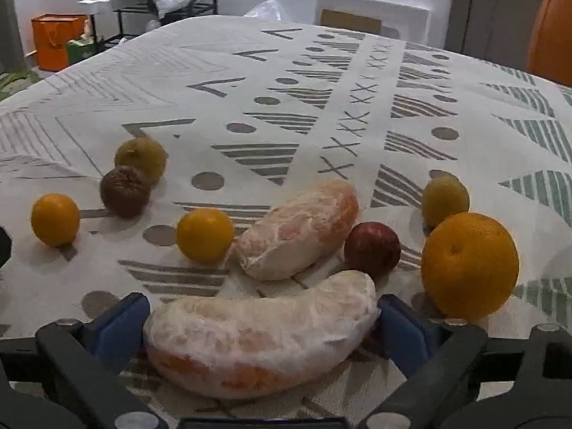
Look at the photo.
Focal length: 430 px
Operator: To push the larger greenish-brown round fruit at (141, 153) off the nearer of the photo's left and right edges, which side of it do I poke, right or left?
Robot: Right.
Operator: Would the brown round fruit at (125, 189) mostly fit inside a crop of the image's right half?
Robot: No.
